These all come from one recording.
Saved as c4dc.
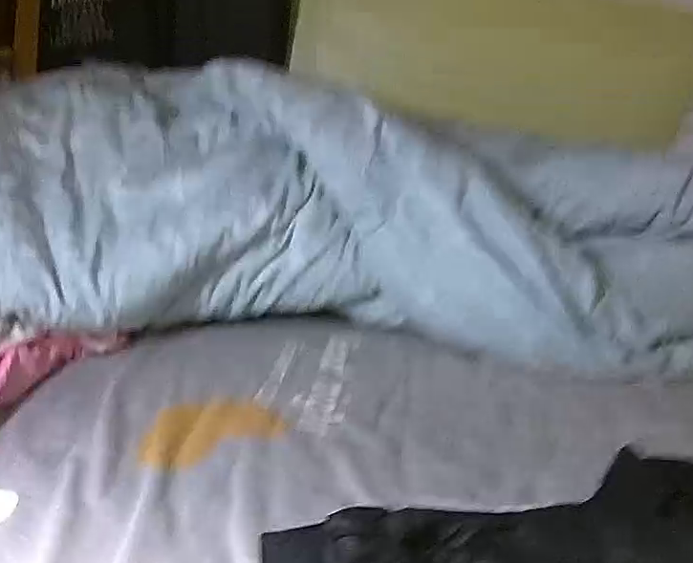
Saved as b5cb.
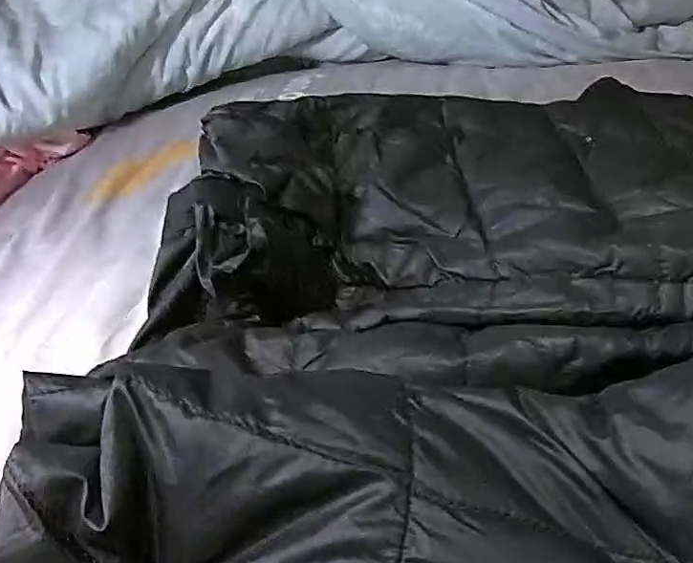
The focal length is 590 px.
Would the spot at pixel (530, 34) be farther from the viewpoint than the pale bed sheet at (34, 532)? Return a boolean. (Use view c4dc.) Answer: true
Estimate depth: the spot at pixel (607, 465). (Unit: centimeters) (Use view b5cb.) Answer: 10.3
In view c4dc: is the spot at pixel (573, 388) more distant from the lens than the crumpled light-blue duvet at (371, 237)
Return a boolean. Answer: false
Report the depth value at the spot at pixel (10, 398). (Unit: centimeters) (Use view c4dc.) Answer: 52.1
